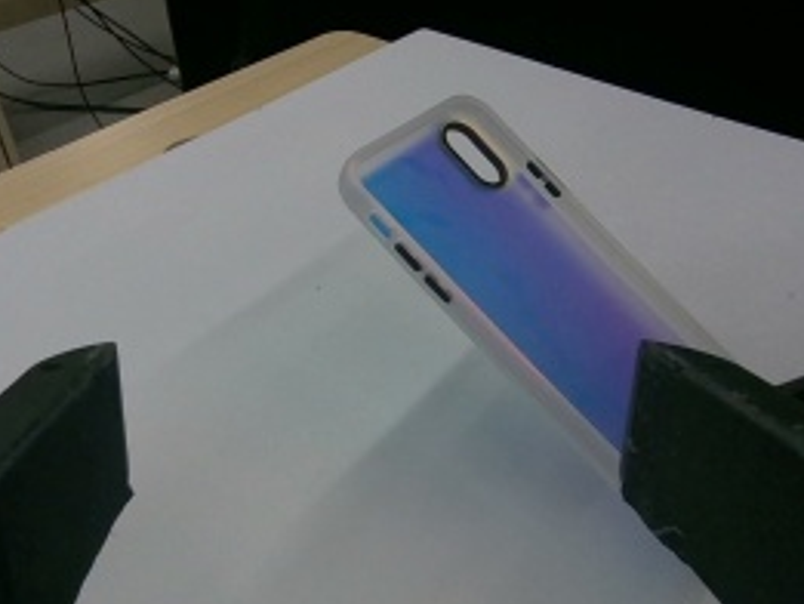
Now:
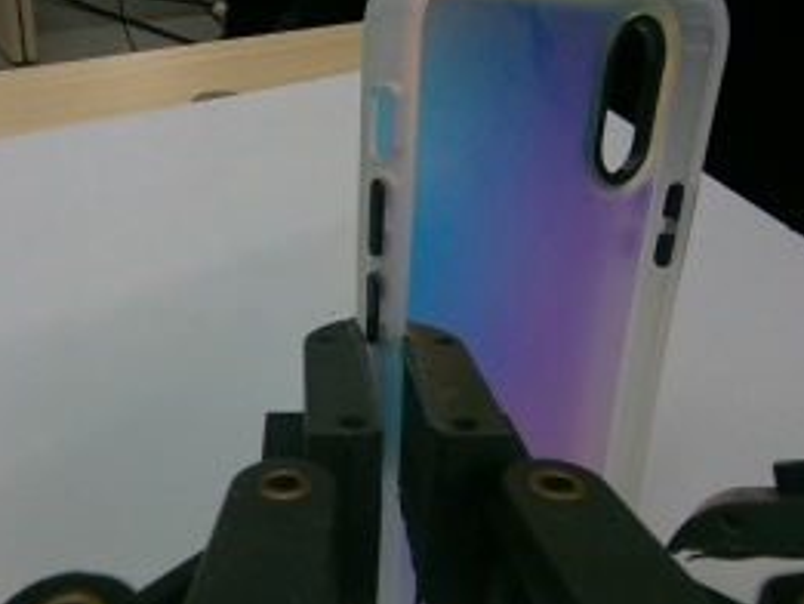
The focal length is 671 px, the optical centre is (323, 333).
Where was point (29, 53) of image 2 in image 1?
[12, 159]
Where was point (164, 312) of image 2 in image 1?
[182, 323]
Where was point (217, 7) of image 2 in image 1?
[171, 73]
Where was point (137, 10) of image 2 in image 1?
[99, 96]
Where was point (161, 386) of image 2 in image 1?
[193, 379]
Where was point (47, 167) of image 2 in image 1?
[58, 237]
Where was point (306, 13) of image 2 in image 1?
[253, 54]
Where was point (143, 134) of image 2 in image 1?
[129, 189]
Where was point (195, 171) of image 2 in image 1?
[180, 207]
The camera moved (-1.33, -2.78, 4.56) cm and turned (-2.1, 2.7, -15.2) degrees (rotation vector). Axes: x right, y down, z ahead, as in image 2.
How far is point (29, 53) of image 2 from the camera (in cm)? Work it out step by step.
Match in image 1: (12, 159)
Lens distortion: small
Corrected for the turn = (12, 159) rotated by (2.1, -2.7, 15.2) degrees = (31, 46)
Parallax in y = 46 - 53 = -7 px, too small to triangulate
Depth by eye ~ 158.5 cm
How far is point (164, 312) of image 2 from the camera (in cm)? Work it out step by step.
Match in image 1: (182, 323)
Lens distortion: small
Corrected for the turn = (182, 323) rotated by (2.1, -2.7, 15.2) degrees = (160, 257)
Parallax in y = 257 - 312 = -55 px
Pixels from centre = 257 - 333 = -76 px
Depth = (focal length * move down - pixels from centre * move ahead) / parallax = (671 * (-2.78) - (-76) * 4.56) / (-55) = (-1865.38 - (-346.56)) / (-55) = -1518.82 / (-55) = 27.6 cm
